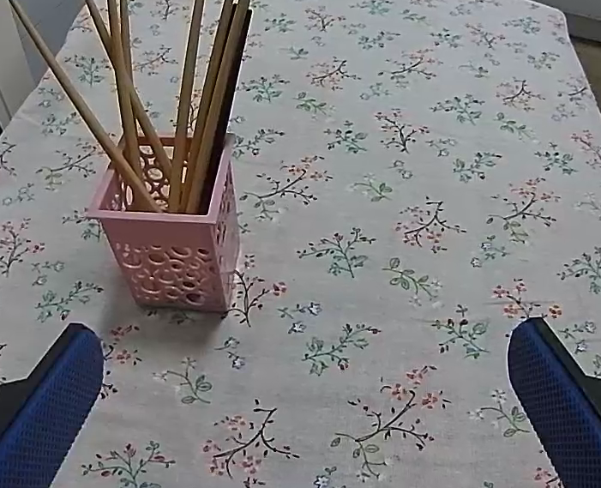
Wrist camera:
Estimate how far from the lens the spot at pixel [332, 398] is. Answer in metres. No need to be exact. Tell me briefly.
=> Somewhere near 0.32 metres.
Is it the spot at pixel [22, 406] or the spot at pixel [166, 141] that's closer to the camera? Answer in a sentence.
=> That's the spot at pixel [22, 406].
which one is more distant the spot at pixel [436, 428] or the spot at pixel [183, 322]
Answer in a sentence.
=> My answer is the spot at pixel [183, 322].
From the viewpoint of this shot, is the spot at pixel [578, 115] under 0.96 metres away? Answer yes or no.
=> yes
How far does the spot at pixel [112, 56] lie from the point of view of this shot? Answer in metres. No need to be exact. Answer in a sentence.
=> It's 0.30 metres away.
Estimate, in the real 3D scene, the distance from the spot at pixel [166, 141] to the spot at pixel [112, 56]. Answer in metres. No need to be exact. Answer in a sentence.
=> They're about 0.07 metres apart.
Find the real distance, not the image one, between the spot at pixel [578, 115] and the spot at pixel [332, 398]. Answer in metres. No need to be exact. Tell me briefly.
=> Estimated: 0.39 metres.
